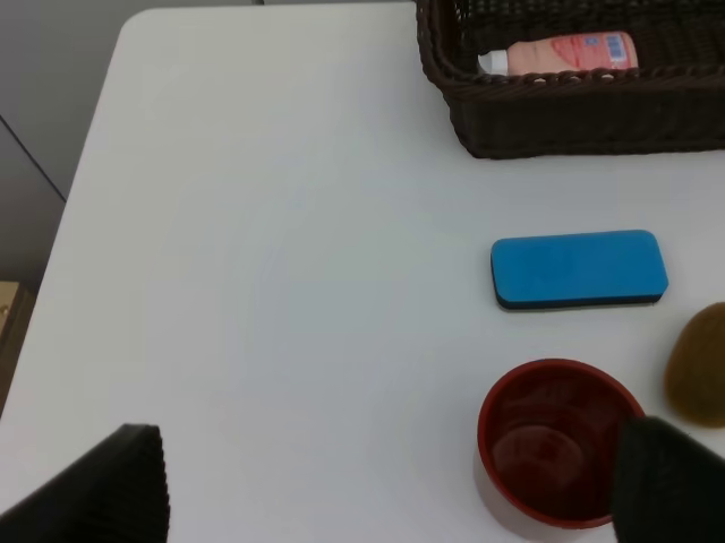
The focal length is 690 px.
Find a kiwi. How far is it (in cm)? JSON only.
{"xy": [697, 364], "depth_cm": 39.8}
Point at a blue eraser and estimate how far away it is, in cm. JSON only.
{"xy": [578, 270], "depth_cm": 45.8}
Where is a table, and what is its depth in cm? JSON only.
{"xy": [284, 284], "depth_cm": 48.5}
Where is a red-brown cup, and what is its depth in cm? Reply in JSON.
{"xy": [549, 434], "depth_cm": 41.6}
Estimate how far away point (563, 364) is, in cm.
35.0
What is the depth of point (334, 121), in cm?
55.6
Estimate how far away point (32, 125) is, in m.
0.905
